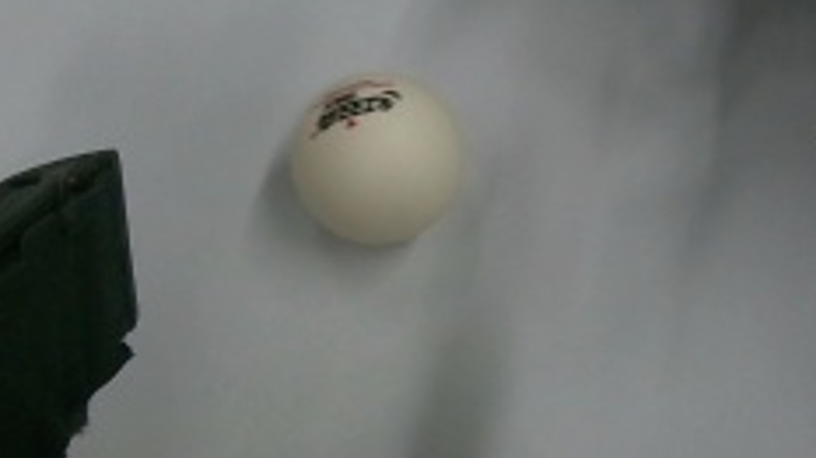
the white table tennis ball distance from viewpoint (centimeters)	16
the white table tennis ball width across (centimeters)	4
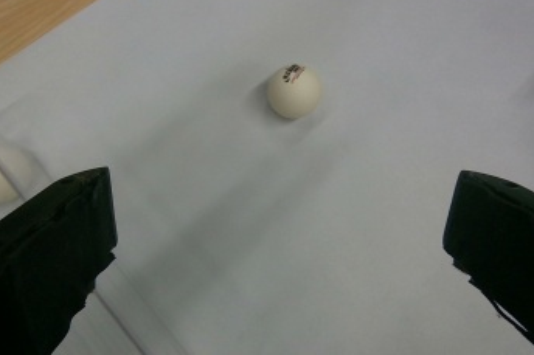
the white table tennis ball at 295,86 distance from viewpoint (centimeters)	24
